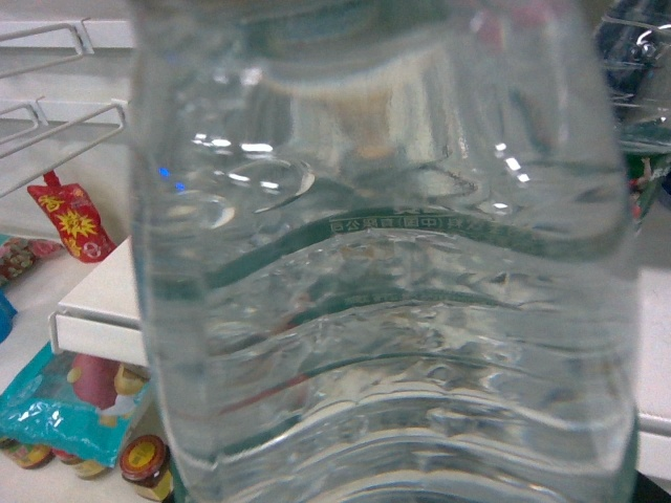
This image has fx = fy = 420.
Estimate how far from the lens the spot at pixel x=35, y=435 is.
About 473 mm.

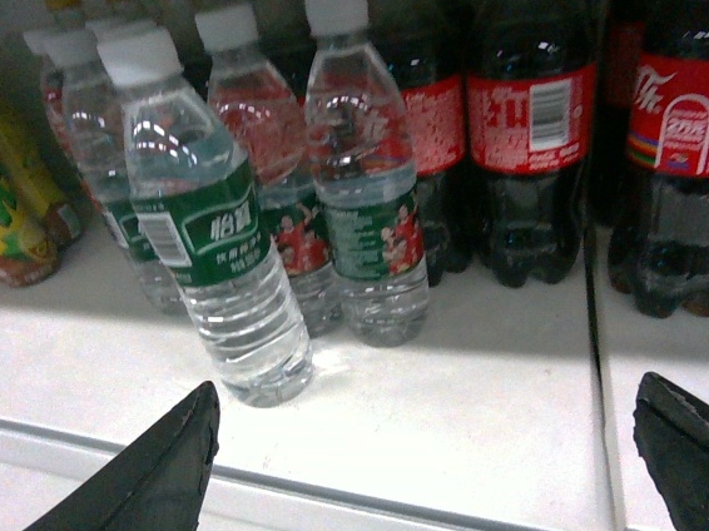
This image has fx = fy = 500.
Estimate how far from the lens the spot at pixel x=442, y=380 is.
About 321 mm.

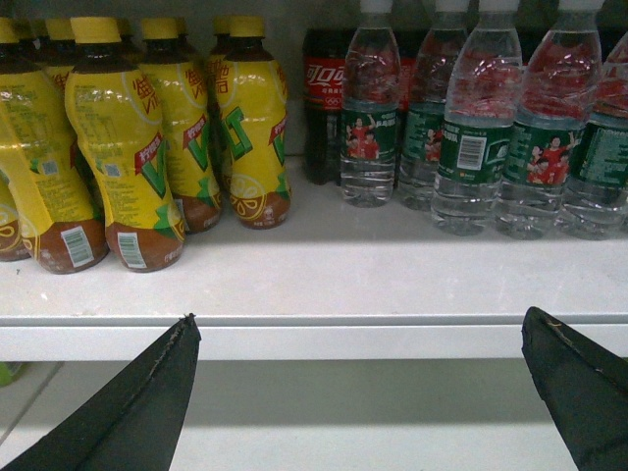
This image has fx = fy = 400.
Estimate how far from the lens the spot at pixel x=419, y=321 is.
About 308 mm.

